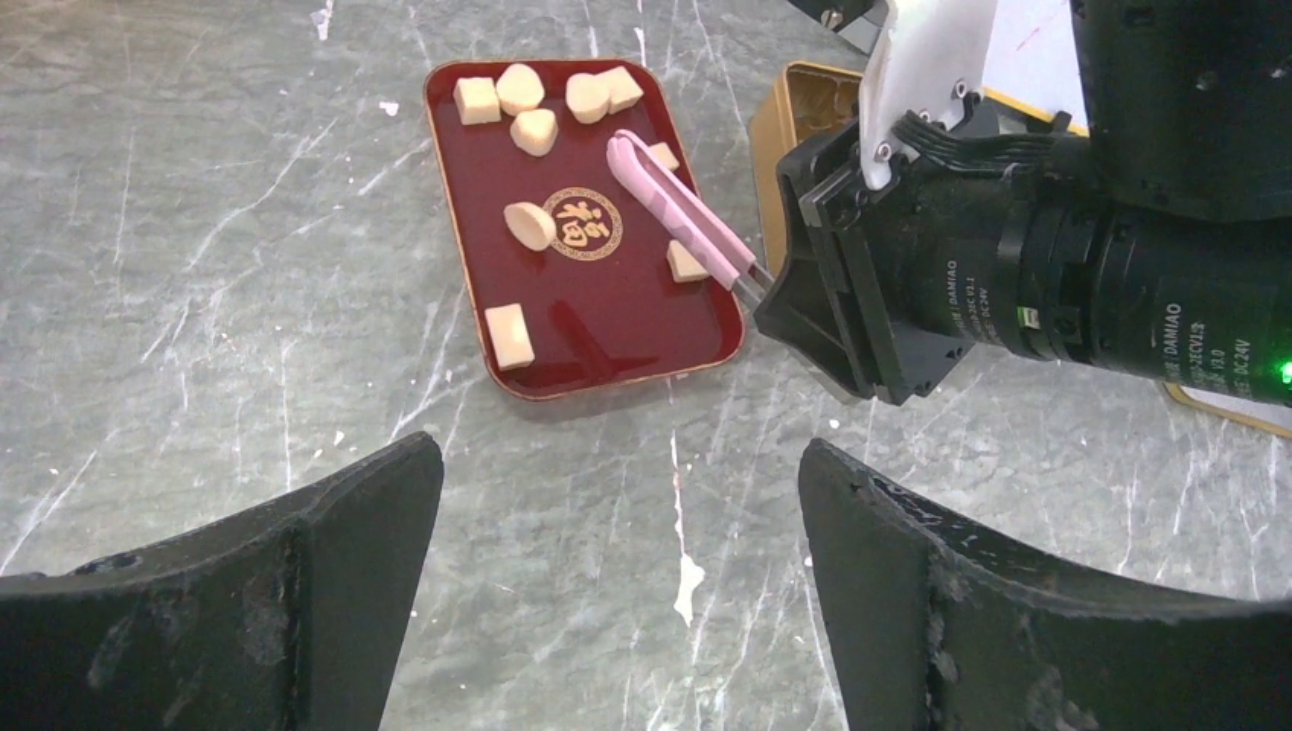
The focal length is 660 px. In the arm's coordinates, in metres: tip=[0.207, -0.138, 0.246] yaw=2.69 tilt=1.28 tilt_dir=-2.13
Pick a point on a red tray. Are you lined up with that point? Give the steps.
Red tray: pixel (625, 326)
Going straight down, the gripper lands at: (483, 550)
Gap right in the image ~ 0.074 m
Gap up in the image ~ 0.143 m
Image right, in the arm's axes = (cos(yaw), sin(yaw)) = (cos(2.69), sin(2.69)) = (-0.900, 0.436)
Image up, in the arm's axes = (-sin(yaw), cos(yaw)) = (-0.436, -0.900)
Move = gap right * image right + gap up * image up = 0.074 * (-0.900, 0.436) + 0.143 * (-0.436, -0.900) = (-0.129, -0.096) m
Goal = tip + move = (0.207, -0.138) + (-0.129, -0.096) = (0.078, -0.234) m
Length of the move = sqrt((-0.129)**2 + (-0.096)**2) = 0.161 m
Lined up (within 0.02 m)? 0.161 >= 0.02, so no
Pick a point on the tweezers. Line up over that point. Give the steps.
Tweezers: pixel (715, 242)
Going straight down, the gripper lands at: (483, 550)
Gap right in the image ~ 0.074 m
Gap up in the image ~ 0.126 m
Image right, in the arm's axes = (cos(yaw), sin(yaw)) = (cos(2.69), sin(2.69)) = (-0.900, 0.436)
Image up, in the arm's axes = (-sin(yaw), cos(yaw)) = (-0.436, -0.900)
Move = gap right * image right + gap up * image up = 0.074 * (-0.900, 0.436) + 0.126 * (-0.436, -0.900) = (-0.122, -0.081) m
Goal = tip + move = (0.207, -0.138) + (-0.122, -0.081) = (0.085, -0.219) m
Length of the move = sqrt((-0.122)**2 + (-0.081)**2) = 0.146 m
Already lined up (within 0.02 m)? 0.146 >= 0.02, so no
